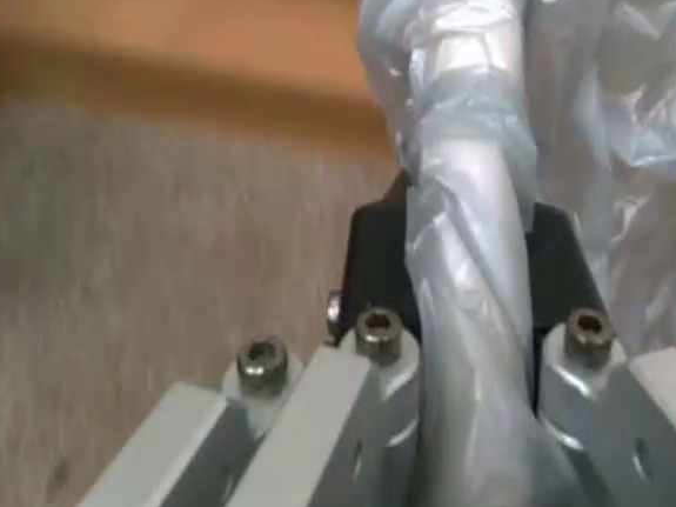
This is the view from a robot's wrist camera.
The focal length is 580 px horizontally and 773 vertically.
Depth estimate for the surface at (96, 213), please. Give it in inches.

~16.7 in

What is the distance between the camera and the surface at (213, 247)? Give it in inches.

~16.3 in

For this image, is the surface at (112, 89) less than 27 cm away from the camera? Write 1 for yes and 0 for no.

0

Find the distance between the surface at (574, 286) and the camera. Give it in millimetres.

~108 mm

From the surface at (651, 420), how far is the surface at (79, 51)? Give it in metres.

~0.416 m

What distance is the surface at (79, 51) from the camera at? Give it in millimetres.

~410 mm

